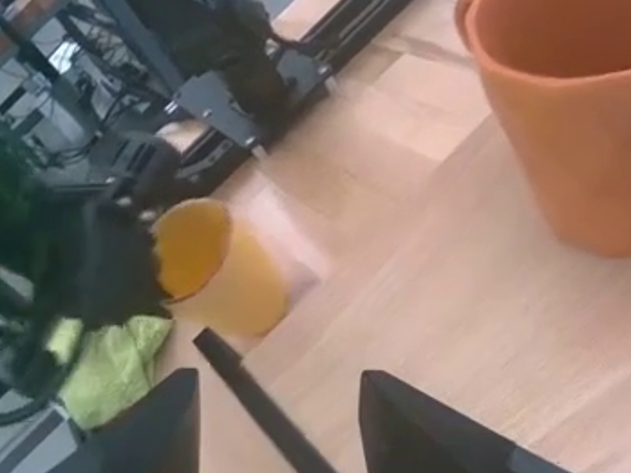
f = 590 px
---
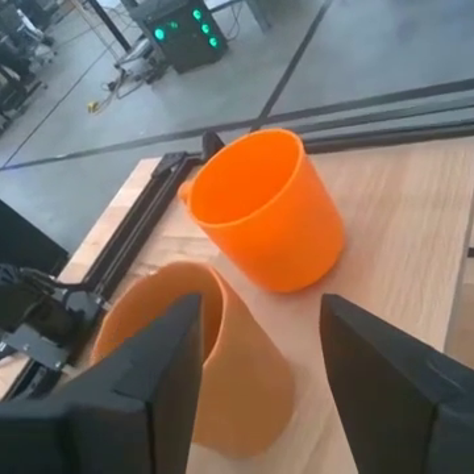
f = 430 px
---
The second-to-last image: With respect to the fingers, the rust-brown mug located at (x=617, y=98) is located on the right.
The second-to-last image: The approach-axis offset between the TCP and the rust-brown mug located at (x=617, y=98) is 0.07m.
